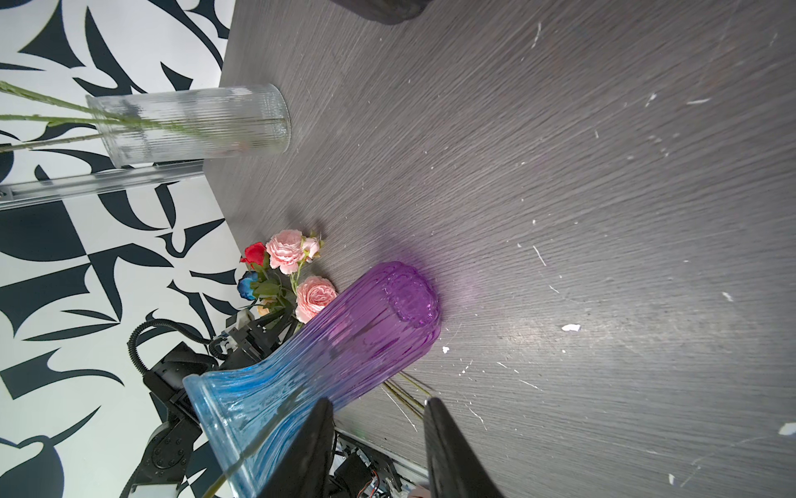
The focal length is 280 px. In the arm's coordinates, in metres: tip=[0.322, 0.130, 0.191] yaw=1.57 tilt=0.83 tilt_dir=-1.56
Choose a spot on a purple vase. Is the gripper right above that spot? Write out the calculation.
Purple vase: at (338, 370)
Spot straight below the gripper: (557, 245)
Gap right in the image ≈ -0.101 m
Gap up in the image ≈ -0.104 m
Image right, in the arm's axes = (cos(yaw), sin(yaw)) = (cos(1.57), sin(1.57)) = (0.001, 1.000)
Image up, in the arm's axes = (-sin(yaw), cos(yaw)) = (-1.000, 0.001)
Move = gap right × image right + gap up × image up = -0.101 × (0.001, 1.000) + (-0.104) × (-1.000, 0.001) = (0.104, -0.101) m
Target = tip + move = (0.322, 0.130) + (0.104, -0.101) = (0.426, 0.029) m
Length of the move = √(0.104² + (-0.101)²) = 0.145 m
Lined up (within 0.02 m)? 0.145 ≥ 0.02, so no
